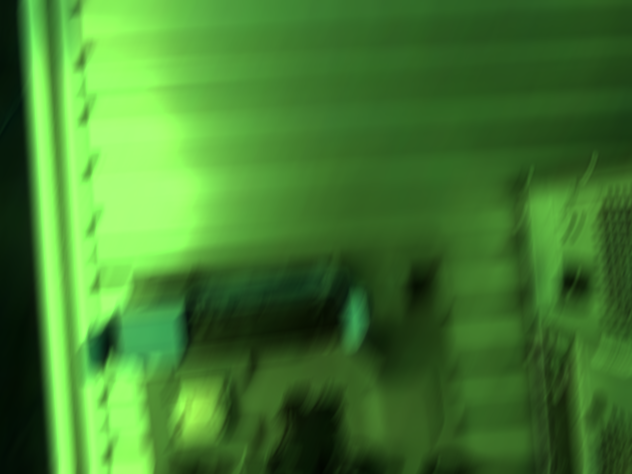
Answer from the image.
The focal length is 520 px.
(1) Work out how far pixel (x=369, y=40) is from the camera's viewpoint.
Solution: Looks like 37.4 cm.
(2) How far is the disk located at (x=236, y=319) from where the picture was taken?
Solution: Looks like 21.2 cm.
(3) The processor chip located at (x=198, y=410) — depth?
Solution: About 34.3 cm from the camera.
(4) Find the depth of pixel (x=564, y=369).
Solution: It's 33.7 cm away.
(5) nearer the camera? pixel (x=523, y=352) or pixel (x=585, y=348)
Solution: Pixel (x=585, y=348).
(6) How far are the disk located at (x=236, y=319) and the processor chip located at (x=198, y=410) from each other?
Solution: About 16.1 cm apart.
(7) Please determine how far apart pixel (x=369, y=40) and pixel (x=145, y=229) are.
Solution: They're about 20.9 cm apart.
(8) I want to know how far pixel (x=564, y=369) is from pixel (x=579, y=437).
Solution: That's roughly 4.0 cm.
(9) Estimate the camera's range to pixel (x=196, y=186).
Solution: Maybe 36.3 cm.
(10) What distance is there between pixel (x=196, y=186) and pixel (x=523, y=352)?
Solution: About 26.1 cm.
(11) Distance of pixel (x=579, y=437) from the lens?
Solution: Looks like 32.5 cm.
